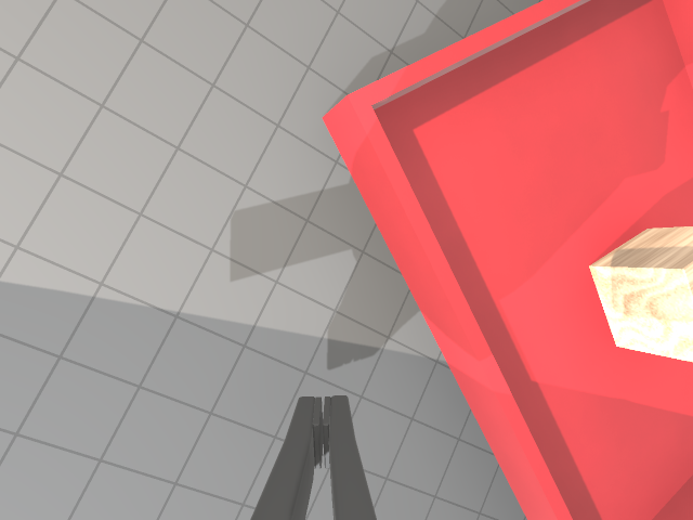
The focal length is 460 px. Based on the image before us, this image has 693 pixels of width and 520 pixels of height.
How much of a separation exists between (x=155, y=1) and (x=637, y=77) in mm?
241

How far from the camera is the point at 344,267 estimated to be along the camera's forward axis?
0.194 m

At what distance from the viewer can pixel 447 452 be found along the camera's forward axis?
213mm

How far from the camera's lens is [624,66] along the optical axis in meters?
0.246

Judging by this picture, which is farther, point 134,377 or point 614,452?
point 614,452

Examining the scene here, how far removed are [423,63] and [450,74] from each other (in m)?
0.040

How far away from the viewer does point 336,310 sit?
0.193 m

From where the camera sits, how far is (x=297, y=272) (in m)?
0.186

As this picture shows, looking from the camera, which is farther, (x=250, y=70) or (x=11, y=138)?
(x=250, y=70)

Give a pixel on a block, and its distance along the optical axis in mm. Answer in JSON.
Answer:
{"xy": [650, 291], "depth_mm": 213}

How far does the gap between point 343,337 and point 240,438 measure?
56 millimetres

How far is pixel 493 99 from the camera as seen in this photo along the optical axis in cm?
21.6

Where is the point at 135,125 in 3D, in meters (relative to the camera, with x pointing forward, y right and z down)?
(0.164, -0.075, -0.048)

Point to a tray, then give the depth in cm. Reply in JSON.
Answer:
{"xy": [530, 230], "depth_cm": 22.5}

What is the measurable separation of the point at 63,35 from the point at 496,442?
0.776 feet

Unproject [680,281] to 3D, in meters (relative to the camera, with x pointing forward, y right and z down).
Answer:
(0.198, 0.143, 0.009)

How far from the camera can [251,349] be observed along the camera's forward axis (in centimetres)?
18.0

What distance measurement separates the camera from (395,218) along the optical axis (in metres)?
0.180

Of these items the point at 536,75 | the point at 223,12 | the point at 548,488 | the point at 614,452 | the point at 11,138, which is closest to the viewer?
the point at 11,138
